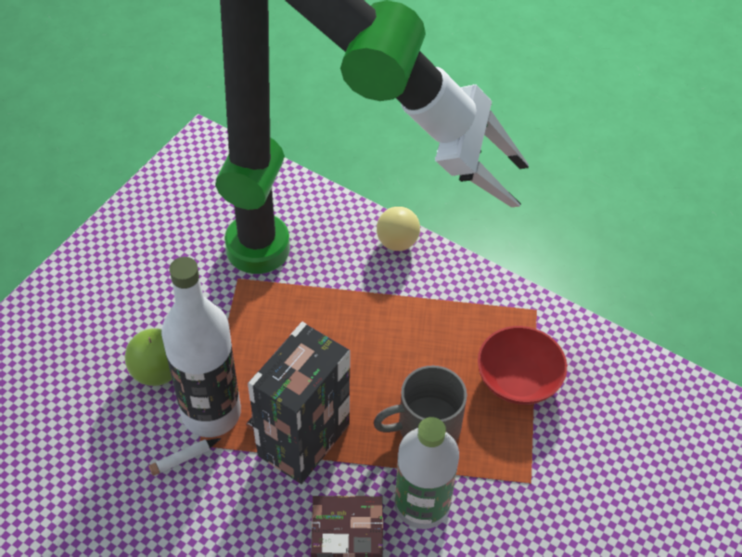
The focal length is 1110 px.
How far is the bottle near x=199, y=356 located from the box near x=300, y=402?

0.13 metres.

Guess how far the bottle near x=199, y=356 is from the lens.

1.24 metres.

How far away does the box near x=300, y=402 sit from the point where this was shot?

1.22 metres.

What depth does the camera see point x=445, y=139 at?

1.20 metres.

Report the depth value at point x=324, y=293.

1.53 metres.

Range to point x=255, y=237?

1.51 metres.

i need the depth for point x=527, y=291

1.54 metres.

